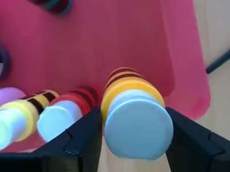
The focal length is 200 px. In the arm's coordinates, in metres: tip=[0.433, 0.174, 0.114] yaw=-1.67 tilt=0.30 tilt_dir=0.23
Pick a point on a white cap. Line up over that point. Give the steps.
White cap: pixel (114, 130)
Where the gripper would land: (130, 115)
Error right in the picture ~ -0.005 m
Error up in the picture ~ 0.002 m
Picture right, in the arm's axes = (cos(yaw), sin(yaw)) = (cos(-1.67), sin(-1.67)) = (-0.099, -0.995)
Picture up, in the arm's axes = (-sin(yaw), cos(yaw)) = (0.995, -0.099)
Move = error right * picture right + error up * picture up = -0.005 * (-0.099, -0.995) + 0.002 * (0.995, -0.099) = (0.002, 0.005) m
New position = tip + move = (0.433, 0.174) + (0.002, 0.005) = (0.435, 0.179) m
Distance to move = sqrt(0.002**2 + 0.005**2) = 0.005 m
Lined up before moving (within 0.02 m)? 0.005 < 0.02, so yes
